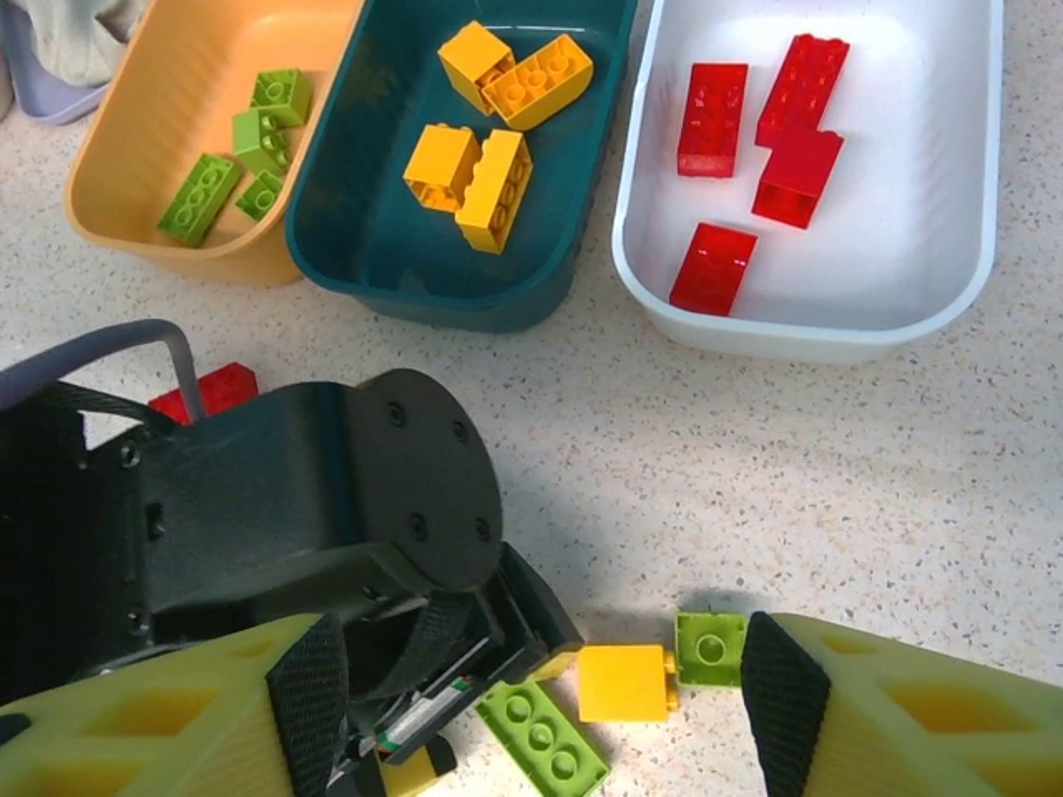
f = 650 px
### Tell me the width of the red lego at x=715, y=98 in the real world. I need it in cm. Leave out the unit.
3.1

